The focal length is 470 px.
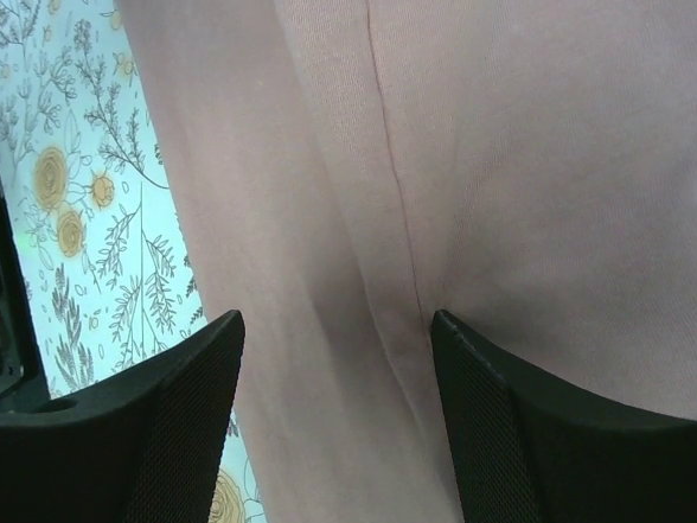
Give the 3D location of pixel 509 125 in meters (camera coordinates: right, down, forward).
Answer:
(0.050, -0.042, 0.145)

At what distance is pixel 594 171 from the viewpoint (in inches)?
5.25

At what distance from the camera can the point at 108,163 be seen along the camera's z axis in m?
0.250

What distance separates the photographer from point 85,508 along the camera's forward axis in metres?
0.062

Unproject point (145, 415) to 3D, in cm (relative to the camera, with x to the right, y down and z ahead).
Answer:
(-3.4, 2.6, 7.6)

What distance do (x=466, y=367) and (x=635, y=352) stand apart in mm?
54

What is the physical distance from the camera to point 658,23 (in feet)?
0.416

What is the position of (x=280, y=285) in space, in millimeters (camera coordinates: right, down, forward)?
(-28, 10, 191)

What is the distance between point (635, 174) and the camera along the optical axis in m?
0.128

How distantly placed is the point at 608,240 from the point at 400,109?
79mm

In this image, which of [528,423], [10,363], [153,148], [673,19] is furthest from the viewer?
[10,363]

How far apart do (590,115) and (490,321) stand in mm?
67

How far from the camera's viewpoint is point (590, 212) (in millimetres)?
133

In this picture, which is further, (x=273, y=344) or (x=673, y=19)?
(x=273, y=344)

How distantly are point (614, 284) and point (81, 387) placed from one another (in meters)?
0.273

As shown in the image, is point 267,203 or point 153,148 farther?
point 153,148

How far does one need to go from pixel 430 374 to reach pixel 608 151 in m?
0.087

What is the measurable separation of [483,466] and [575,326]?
59 mm

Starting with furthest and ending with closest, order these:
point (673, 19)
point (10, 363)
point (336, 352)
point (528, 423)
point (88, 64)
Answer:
1. point (10, 363)
2. point (88, 64)
3. point (336, 352)
4. point (673, 19)
5. point (528, 423)

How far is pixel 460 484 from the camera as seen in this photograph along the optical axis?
11.5 centimetres

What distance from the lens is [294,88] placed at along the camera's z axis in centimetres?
18.6

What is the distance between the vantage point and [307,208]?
18.4 centimetres
